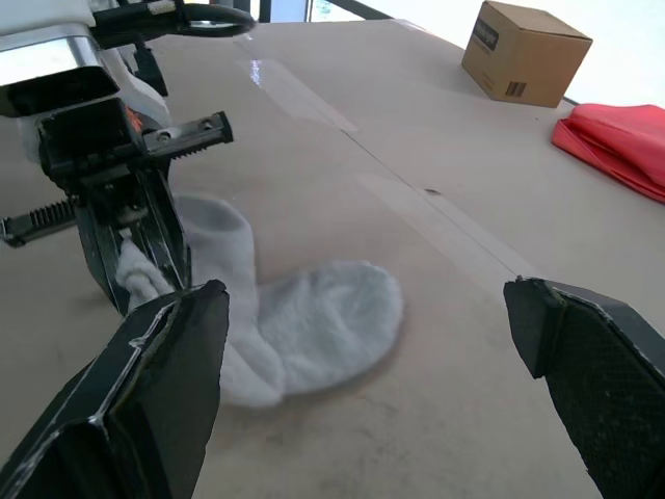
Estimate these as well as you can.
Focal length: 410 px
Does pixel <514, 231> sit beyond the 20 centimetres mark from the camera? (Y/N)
Y
